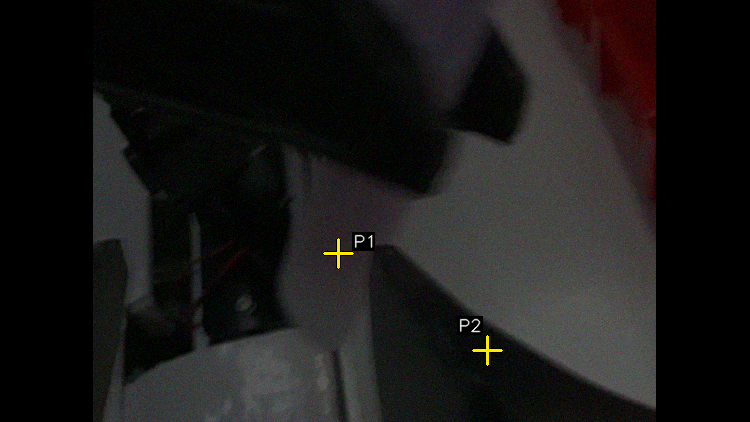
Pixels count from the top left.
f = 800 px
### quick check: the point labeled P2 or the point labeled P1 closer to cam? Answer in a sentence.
Out of the point labeled P2 and the point labeled P1, closest to the camera is the point labeled P2.

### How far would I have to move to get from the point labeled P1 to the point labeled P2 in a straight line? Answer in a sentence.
The distance of the point labeled P1 from the point labeled P2 is about 65 mm.

